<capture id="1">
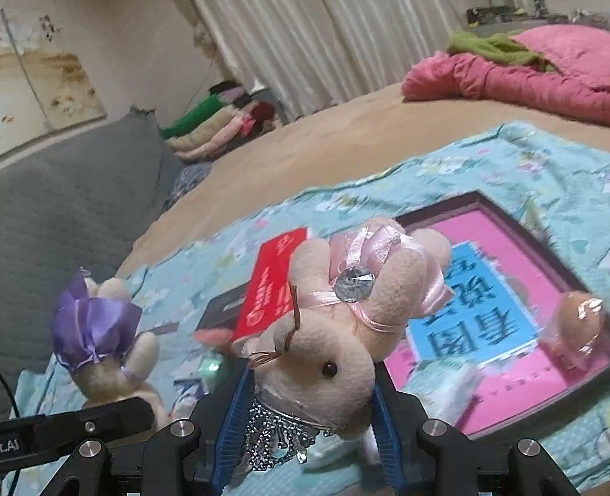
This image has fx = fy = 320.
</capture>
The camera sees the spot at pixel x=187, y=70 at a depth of 242.8 centimetres.
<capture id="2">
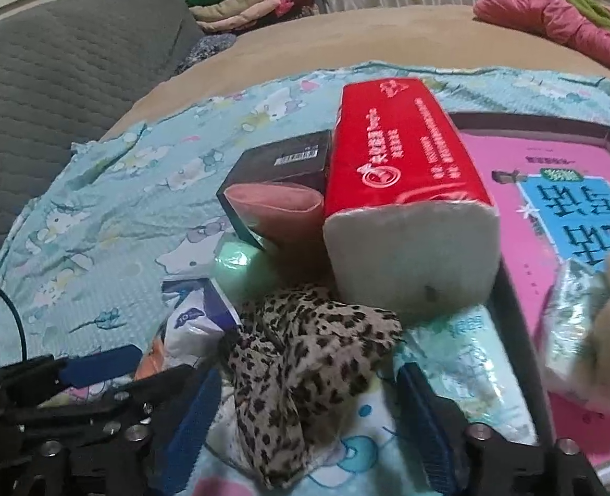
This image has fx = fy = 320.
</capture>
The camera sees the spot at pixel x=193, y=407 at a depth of 8.4 centimetres.
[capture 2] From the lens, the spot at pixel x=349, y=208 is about 12.1 centimetres away.
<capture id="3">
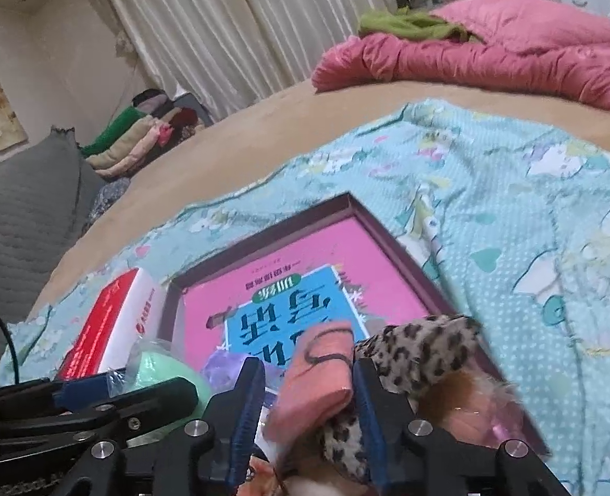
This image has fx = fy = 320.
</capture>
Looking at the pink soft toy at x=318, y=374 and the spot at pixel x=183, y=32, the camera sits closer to the pink soft toy at x=318, y=374.
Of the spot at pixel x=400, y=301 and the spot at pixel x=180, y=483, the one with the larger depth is the spot at pixel x=400, y=301.
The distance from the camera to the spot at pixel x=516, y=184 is 26.7 centimetres.
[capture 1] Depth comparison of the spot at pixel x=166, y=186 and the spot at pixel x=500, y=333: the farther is the spot at pixel x=166, y=186.
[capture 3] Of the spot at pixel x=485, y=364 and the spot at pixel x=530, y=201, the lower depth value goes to the spot at pixel x=485, y=364.
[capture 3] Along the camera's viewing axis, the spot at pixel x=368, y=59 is 82.4 centimetres out.
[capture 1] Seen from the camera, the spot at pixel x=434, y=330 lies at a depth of 27.4 centimetres.
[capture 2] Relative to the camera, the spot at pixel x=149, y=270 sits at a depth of 26.2 centimetres.
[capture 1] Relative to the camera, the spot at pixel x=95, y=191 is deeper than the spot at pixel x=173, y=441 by 99.5 centimetres.
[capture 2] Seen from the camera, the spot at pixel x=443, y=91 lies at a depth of 37.9 centimetres.
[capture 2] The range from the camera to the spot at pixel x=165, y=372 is 13.6 centimetres.
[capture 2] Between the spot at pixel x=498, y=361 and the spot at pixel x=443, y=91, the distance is 39.1 centimetres.
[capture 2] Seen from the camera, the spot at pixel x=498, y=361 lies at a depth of 11.4 centimetres.
